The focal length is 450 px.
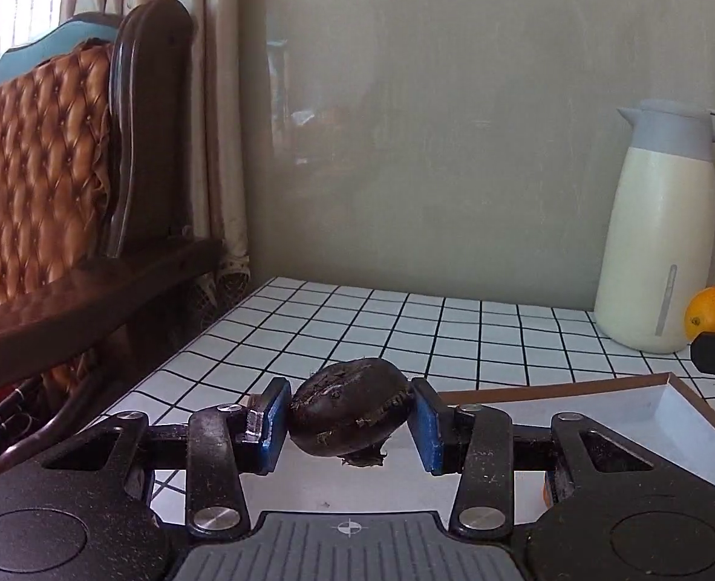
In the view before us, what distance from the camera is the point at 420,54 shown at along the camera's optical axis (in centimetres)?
52.1

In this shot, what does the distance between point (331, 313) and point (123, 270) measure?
243 millimetres

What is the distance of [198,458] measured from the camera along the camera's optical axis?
0.08 meters

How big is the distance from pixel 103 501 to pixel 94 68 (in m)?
0.59

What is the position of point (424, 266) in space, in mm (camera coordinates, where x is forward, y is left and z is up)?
(612, -91, 33)

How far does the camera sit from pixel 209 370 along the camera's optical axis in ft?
1.31

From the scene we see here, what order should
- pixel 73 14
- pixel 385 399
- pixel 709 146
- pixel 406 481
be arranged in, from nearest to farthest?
pixel 385 399
pixel 406 481
pixel 709 146
pixel 73 14

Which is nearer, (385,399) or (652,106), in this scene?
(385,399)

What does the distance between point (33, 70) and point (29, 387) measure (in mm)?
466

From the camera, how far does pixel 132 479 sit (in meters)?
0.07

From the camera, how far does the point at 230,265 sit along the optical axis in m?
0.65

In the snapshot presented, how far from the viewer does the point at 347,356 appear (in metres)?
0.43

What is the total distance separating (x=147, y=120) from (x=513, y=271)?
1.671 feet

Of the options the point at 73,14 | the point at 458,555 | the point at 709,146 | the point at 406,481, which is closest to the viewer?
the point at 458,555

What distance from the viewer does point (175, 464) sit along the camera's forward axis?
9.3cm

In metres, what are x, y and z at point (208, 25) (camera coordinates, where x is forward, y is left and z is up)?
(0.524, 0.204, 0.365)

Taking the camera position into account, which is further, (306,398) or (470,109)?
(470,109)

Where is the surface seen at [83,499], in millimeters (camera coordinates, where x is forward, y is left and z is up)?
(58, 44, -34)

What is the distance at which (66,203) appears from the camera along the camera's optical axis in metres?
0.47

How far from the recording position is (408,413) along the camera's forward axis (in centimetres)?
12.9

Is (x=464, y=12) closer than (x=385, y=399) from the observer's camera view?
No

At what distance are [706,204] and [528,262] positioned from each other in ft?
0.83

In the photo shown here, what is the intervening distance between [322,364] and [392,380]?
0.29m
